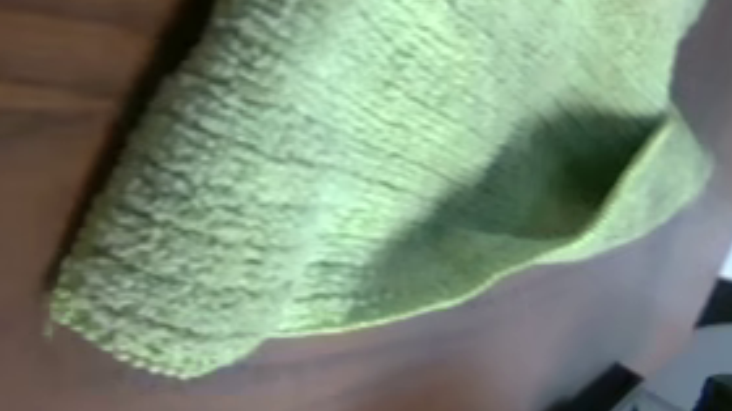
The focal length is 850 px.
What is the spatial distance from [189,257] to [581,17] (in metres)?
0.154

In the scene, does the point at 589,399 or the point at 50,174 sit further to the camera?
the point at 589,399

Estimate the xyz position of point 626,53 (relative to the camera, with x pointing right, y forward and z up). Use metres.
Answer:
(0.084, 0.281, 0.050)

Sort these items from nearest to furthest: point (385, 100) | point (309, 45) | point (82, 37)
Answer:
point (82, 37)
point (309, 45)
point (385, 100)

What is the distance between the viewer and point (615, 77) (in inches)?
11.16

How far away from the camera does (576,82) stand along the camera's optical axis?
0.266 m

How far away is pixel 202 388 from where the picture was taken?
0.188 meters

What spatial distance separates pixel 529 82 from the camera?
0.787 ft

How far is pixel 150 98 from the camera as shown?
0.133 meters

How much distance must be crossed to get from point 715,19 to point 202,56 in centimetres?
35.8

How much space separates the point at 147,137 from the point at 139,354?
0.125 ft

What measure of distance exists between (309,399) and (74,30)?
5.81 inches

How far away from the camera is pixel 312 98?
0.150 m

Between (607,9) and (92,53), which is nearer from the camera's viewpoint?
(92,53)

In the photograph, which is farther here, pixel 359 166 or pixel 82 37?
pixel 359 166

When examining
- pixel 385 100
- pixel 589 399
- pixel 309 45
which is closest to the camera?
pixel 309 45

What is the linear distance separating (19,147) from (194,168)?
0.029 m

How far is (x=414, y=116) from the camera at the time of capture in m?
0.191

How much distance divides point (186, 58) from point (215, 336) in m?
0.051

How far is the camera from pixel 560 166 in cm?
27.8

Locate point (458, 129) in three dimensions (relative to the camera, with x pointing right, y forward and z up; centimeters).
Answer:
(2.3, 21.5, 1.9)

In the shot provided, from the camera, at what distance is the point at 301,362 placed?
0.223 metres

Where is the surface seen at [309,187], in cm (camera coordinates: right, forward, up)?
(-1.1, 16.1, 0.4)
